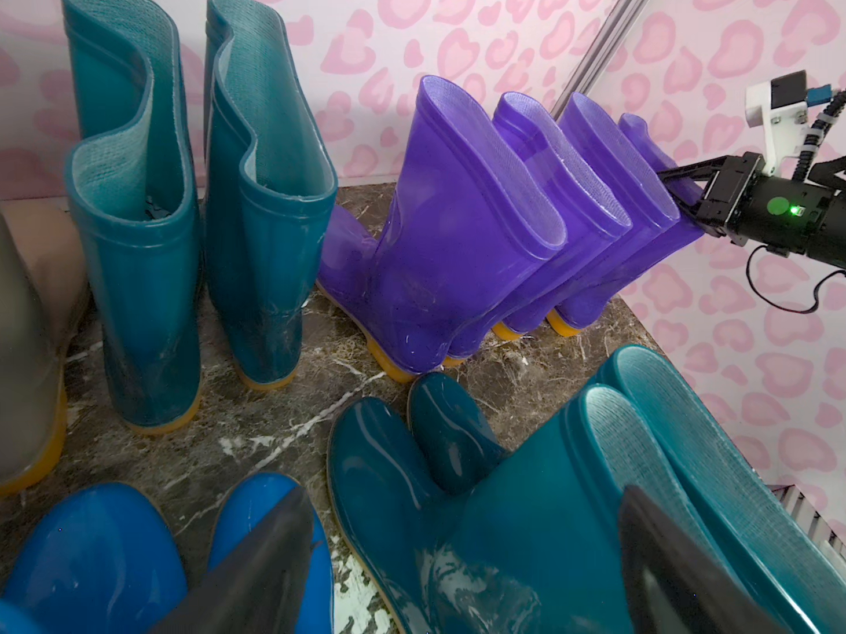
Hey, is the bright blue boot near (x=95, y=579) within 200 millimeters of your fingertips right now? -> No.
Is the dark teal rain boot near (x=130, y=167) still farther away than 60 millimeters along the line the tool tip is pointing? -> Yes.
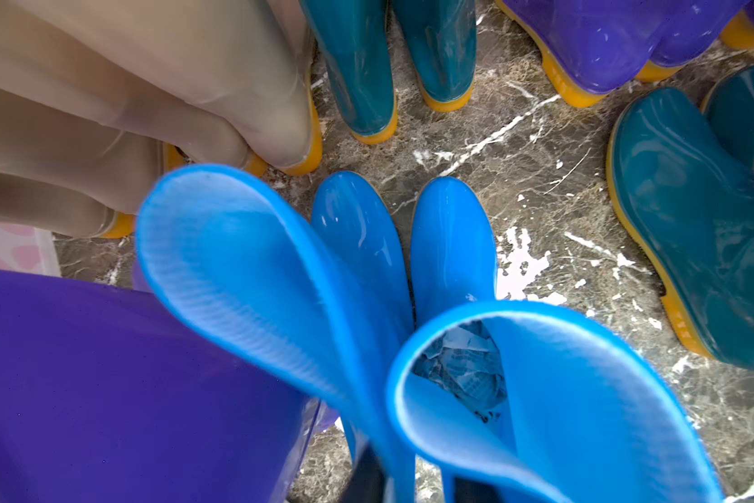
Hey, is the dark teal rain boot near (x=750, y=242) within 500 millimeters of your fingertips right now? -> Yes.
